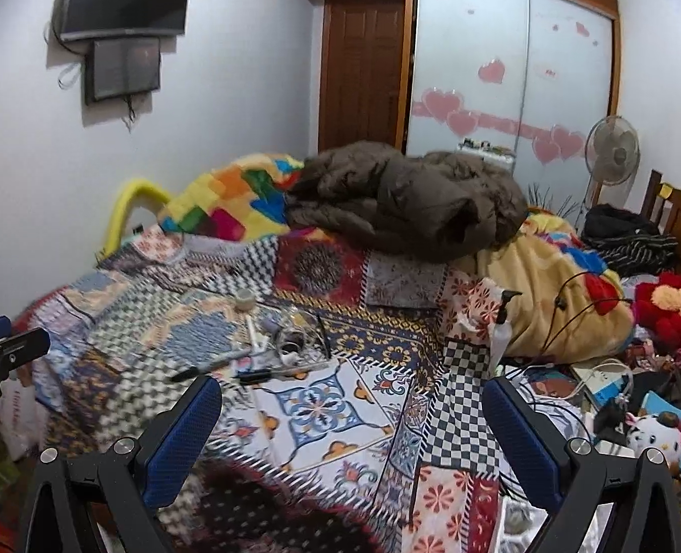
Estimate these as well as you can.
Estimate depth: the point at 490,66. In cm, please. Tell me briefly. I'd say 154.8 centimeters.
Am I right that the point at 183,164 is closer to the camera than the point at 444,386, or not? Answer yes or no. No.
How much farther into the scene does the point at 437,259 lie than the point at 431,540, in cm? Tell me briefly. 31.2 centimeters farther.
Is the camera more than 30 centimeters away from the point at 135,322? Answer yes or no. Yes.
Quick one: depth of the point at 150,134, in cm? Tell me briefly. The point at 150,134 sits about 123.8 centimeters away.
How far is the point at 431,540 located from the point at 444,386, in cm? Tell me briefly. 24.3 centimeters or so.
how far is it the point at 135,322 to the point at 183,164
In cm, please. Tell me briefly. Approximately 135.5 centimeters.
